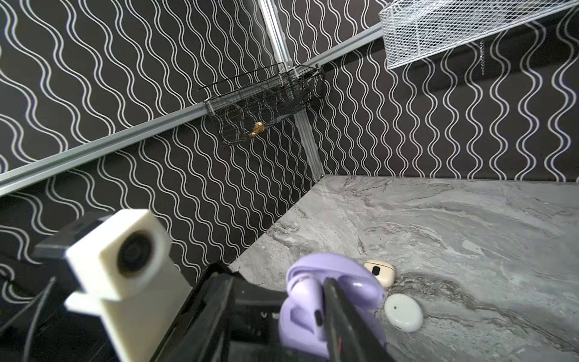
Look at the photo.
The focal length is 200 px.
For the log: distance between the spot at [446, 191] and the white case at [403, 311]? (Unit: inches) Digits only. 13.6
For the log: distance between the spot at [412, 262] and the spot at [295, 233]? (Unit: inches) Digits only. 11.3
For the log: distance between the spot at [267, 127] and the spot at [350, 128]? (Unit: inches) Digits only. 13.0
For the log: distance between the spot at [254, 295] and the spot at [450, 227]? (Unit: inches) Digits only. 18.3
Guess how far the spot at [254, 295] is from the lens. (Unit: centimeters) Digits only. 12.2
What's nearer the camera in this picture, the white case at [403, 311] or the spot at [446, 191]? white case at [403, 311]
